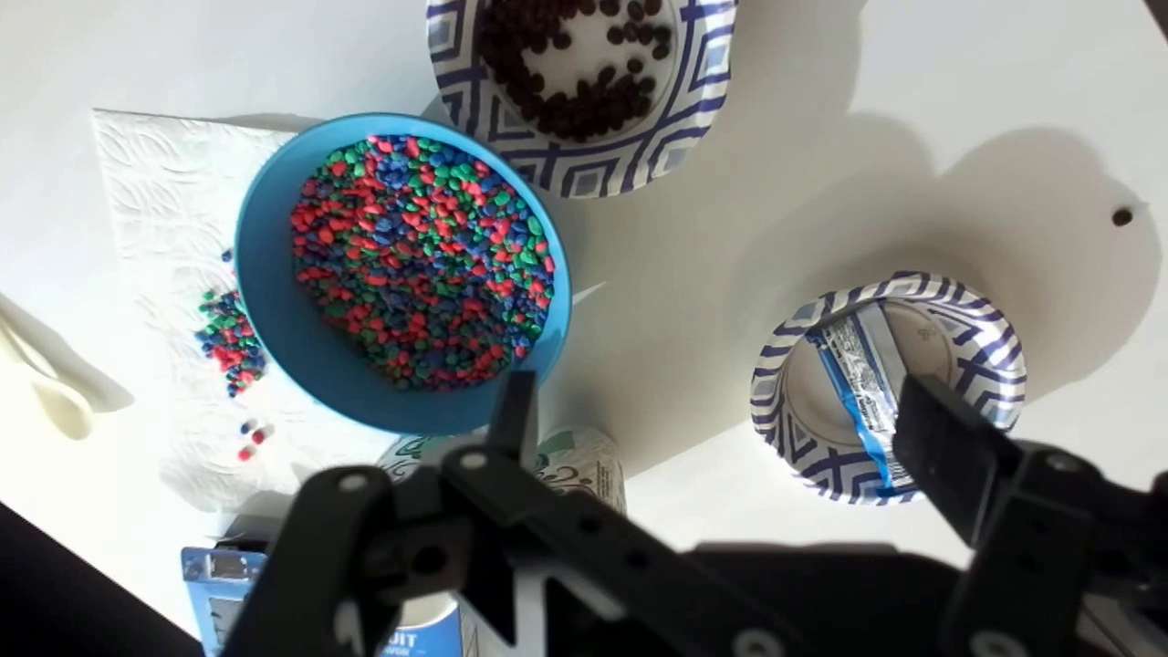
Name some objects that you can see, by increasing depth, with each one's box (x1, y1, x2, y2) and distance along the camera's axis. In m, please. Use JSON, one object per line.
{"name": "patterned paper bowl", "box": [427, 0, 737, 198], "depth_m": 0.335}
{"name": "blue bowl", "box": [235, 114, 572, 434], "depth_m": 0.372}
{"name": "colorful pebble", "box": [291, 136, 555, 391], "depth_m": 0.373}
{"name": "blue white wrapper packet", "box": [807, 303, 913, 493], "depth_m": 0.388}
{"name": "patterned paper bowl", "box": [750, 272, 1027, 506], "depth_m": 0.393}
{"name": "white paper towel", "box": [93, 111, 400, 512], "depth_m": 0.402}
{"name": "colorful pebble", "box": [194, 290, 266, 398], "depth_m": 0.438}
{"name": "white plastic spoon", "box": [0, 315, 93, 440], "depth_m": 0.470}

